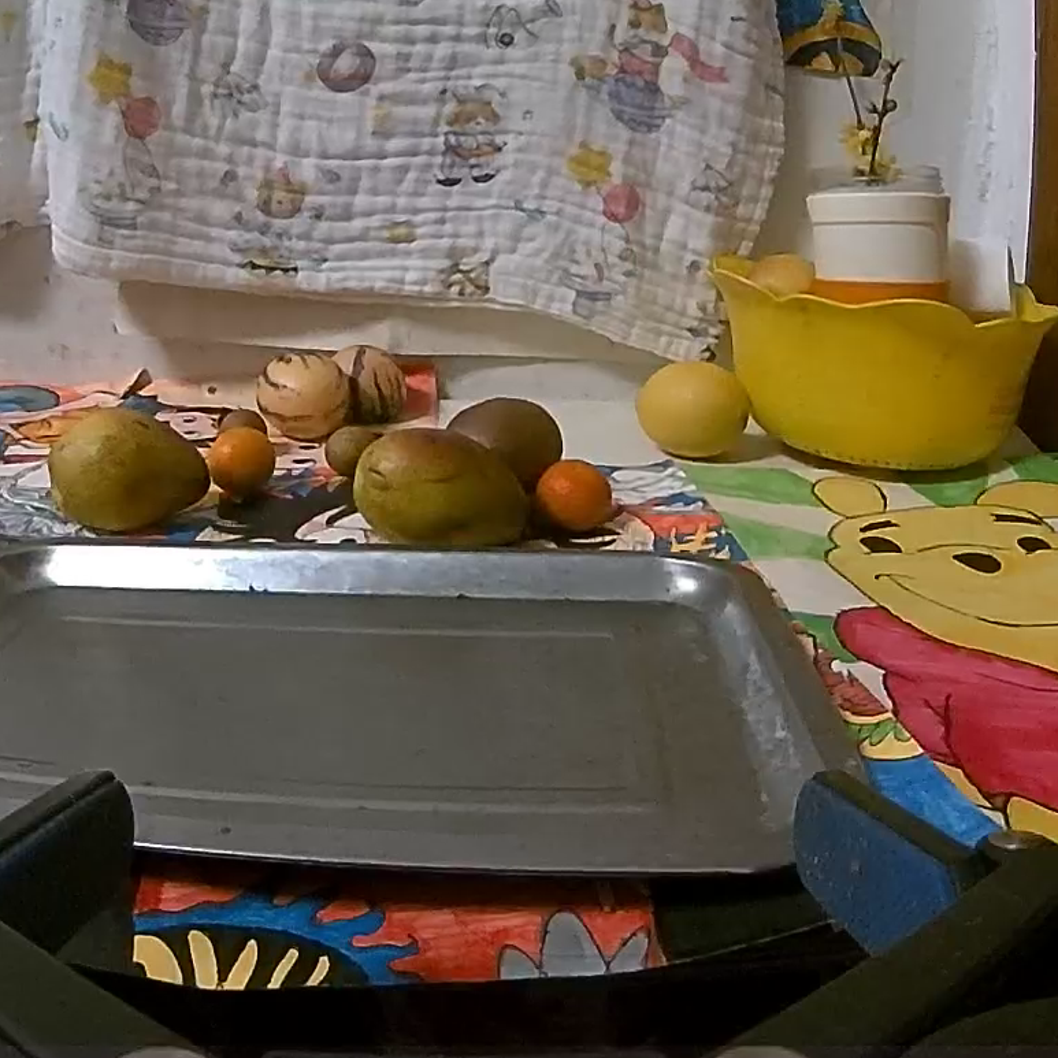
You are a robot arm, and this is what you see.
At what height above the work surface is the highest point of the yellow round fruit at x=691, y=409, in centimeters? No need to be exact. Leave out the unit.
4
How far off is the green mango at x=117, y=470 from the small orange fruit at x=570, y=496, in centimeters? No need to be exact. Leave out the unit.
20
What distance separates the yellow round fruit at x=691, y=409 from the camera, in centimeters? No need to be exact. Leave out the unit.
55
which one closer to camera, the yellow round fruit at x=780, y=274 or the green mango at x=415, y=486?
green mango
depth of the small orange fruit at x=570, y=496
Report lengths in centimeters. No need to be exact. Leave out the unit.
45
